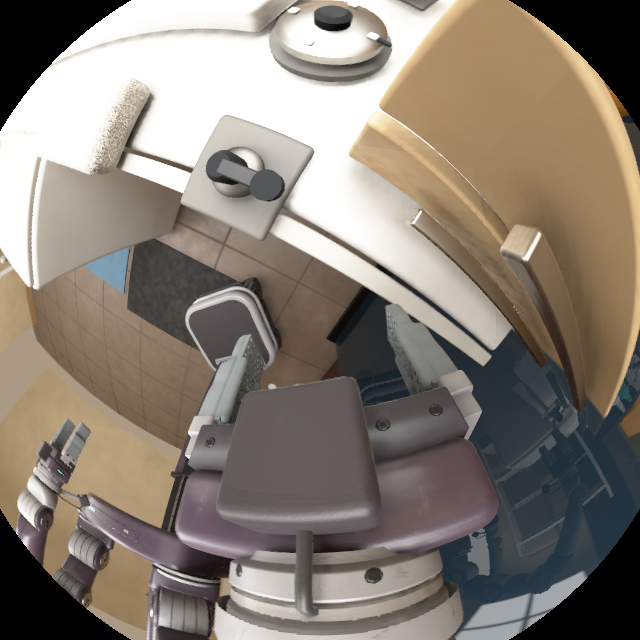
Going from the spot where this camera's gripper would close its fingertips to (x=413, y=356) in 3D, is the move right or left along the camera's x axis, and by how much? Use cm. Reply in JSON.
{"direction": "right", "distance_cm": 4.4}

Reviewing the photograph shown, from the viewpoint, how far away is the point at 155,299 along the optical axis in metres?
1.171

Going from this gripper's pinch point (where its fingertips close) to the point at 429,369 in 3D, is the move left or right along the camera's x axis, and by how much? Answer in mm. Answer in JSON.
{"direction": "right", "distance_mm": 47}

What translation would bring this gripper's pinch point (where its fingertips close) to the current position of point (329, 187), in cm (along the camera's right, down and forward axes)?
(0.9, -14.5, 4.0)

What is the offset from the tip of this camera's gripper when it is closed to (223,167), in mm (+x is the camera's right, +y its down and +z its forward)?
(-73, -126, -28)

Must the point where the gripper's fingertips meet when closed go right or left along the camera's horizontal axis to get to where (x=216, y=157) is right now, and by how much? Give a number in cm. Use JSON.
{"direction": "left", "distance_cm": 7.9}

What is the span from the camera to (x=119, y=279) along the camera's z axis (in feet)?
3.568

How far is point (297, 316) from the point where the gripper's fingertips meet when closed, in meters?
1.107

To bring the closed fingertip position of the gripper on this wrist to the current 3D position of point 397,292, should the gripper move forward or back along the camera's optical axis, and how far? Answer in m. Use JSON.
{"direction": "forward", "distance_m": 0.093}

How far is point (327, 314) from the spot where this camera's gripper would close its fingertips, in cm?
109.7

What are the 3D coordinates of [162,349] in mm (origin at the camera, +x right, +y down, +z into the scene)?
(-1173, 220, 1372)

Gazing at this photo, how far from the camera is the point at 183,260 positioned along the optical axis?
3.497ft

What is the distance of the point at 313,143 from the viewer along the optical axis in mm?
175

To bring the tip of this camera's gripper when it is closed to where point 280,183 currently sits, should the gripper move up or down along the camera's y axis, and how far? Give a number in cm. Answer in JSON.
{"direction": "up", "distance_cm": 10.7}

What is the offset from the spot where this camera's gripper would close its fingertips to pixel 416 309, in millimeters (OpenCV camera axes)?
(120, -25, 104)

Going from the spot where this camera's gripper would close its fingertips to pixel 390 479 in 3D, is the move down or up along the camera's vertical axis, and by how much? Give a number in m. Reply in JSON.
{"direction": "down", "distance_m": 0.029}

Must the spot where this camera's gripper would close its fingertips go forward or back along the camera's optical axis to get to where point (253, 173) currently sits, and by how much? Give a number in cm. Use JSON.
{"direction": "back", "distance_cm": 2.3}

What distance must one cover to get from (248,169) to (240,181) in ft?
0.036

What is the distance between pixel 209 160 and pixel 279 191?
6.6 cm

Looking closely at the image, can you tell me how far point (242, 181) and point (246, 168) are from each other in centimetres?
1.1
